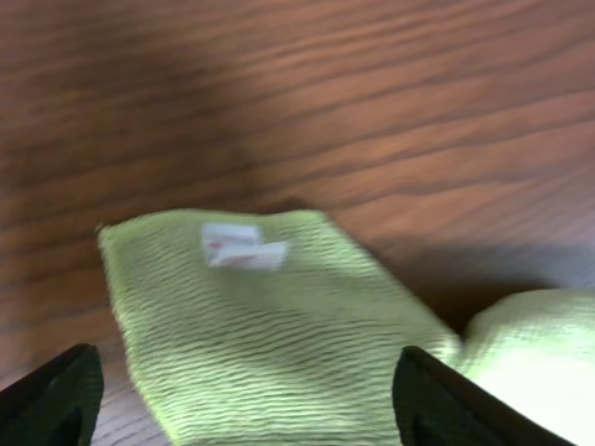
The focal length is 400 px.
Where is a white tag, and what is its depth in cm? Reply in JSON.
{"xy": [264, 255], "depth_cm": 14.0}
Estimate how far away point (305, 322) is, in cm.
12.4
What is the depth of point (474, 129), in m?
0.182
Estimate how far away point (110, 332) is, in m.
0.139
